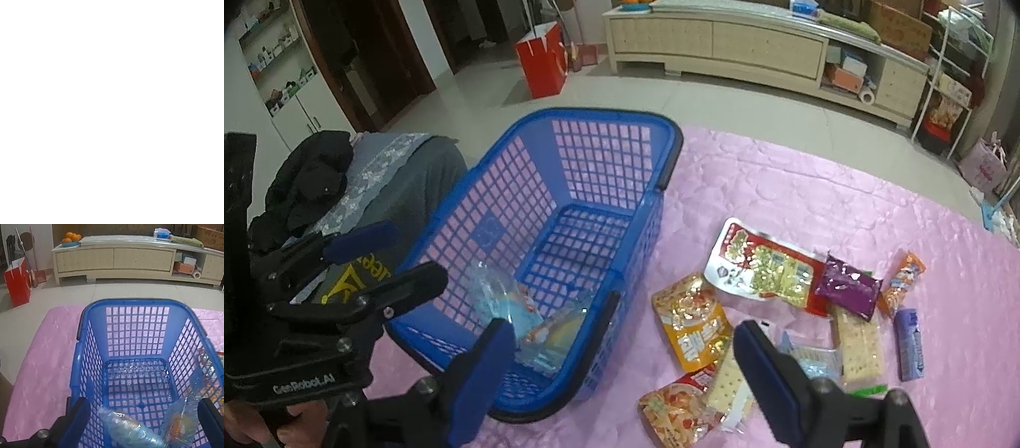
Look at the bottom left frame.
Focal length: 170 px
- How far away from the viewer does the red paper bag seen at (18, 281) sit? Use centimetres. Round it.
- About 127 centimetres.
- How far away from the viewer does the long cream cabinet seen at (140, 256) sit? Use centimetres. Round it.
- About 141 centimetres.
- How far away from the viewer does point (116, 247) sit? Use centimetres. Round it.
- About 135 centimetres.
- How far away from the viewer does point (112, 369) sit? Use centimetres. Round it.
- About 33 centimetres.
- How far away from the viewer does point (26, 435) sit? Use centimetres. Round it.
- About 23 centimetres.
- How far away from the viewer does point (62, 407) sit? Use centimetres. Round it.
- About 28 centimetres.
